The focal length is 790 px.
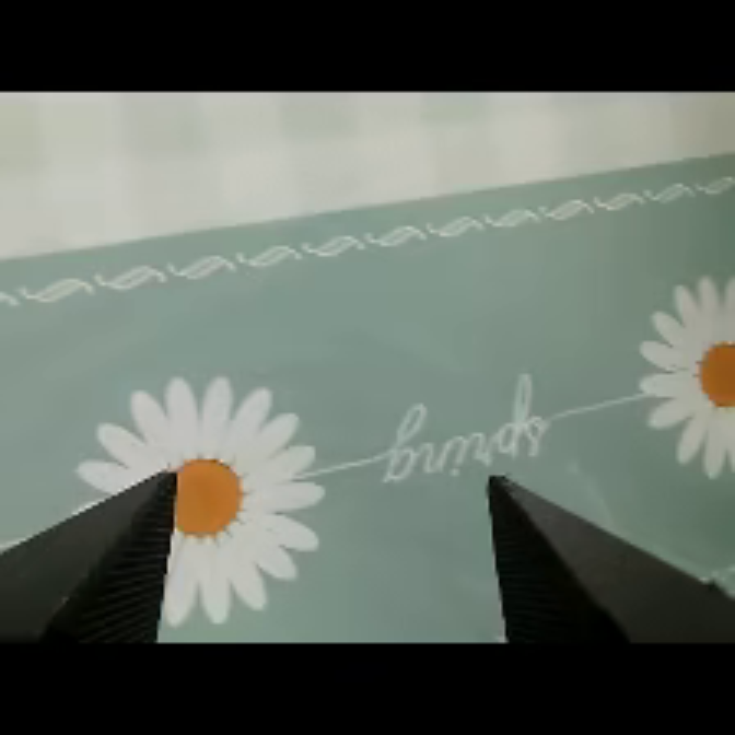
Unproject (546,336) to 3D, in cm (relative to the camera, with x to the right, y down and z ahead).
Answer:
(11.2, -2.4, 43.5)

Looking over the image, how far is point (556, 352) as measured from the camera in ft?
1.43

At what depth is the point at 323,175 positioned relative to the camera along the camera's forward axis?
409mm

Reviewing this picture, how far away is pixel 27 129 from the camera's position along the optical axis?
372mm

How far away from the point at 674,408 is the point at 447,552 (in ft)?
0.53

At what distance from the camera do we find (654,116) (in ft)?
1.51

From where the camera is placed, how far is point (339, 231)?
40.9 cm

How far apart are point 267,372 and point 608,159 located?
234mm

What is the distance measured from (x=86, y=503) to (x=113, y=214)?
0.14 meters

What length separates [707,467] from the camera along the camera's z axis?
455 millimetres

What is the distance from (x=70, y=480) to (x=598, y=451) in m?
0.28

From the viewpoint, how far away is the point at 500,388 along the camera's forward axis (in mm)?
426

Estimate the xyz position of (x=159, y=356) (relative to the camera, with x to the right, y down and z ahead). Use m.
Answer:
(-0.088, -0.012, 0.380)

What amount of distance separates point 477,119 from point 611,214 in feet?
0.31

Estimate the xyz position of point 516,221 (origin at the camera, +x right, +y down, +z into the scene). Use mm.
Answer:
(96, -88, 435)

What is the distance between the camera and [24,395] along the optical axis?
363 mm

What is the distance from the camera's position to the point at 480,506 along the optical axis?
0.42 m

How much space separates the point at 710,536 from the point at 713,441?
0.06m
